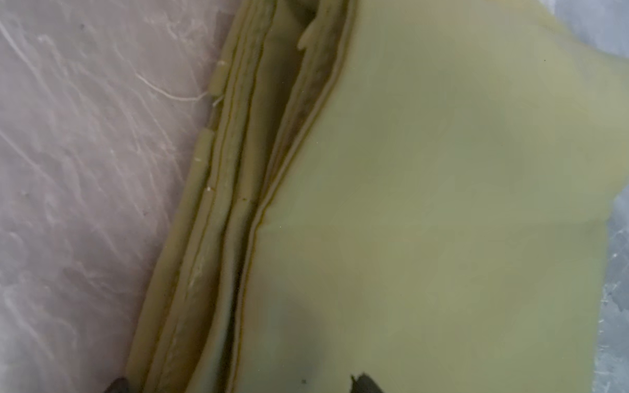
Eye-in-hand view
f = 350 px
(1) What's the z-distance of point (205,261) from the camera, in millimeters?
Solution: Point (205,261) lies at roughly 88 mm from the camera.
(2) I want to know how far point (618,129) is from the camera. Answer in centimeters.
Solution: From the lens, point (618,129) is about 16.2 cm away.
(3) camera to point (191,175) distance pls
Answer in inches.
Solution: The camera sees point (191,175) at a depth of 3.7 in.
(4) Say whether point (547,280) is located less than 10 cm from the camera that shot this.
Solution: no
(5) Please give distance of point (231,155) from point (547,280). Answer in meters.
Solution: The actual distance between point (231,155) and point (547,280) is close to 0.158 m.
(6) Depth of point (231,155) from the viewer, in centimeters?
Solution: Along the camera's viewing axis, point (231,155) is 9.0 cm out.
